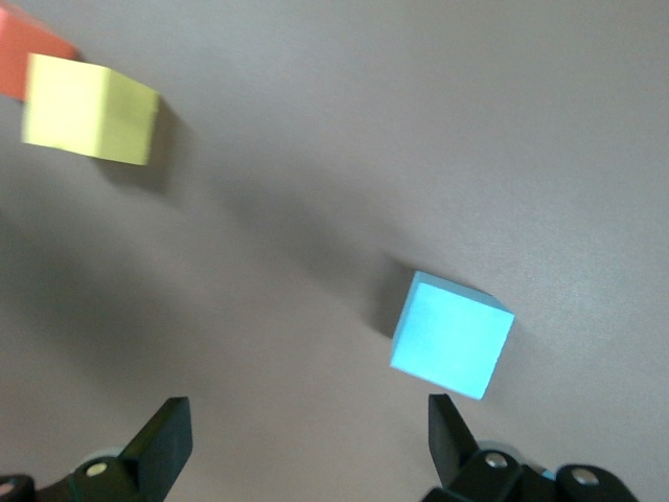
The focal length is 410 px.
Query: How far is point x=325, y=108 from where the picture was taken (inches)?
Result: 12 in
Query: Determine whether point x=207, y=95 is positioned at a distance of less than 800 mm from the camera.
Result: Yep
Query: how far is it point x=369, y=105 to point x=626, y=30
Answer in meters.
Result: 0.18 m
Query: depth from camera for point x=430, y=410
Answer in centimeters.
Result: 14 cm
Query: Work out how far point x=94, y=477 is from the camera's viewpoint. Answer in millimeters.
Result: 98 mm
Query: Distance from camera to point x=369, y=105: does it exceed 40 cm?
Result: Nope
